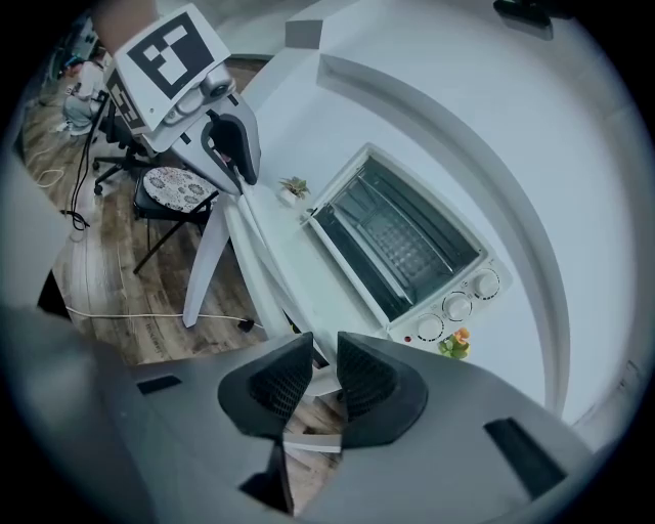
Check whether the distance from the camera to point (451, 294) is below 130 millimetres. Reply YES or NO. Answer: NO.
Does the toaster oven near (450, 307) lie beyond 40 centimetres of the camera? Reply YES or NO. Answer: NO.
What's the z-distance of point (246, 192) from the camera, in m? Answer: 0.173 metres.
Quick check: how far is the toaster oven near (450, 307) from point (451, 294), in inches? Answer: 1.0 inches.
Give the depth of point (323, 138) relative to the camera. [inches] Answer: 29.2 inches.
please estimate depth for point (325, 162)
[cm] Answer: 76.3 centimetres.
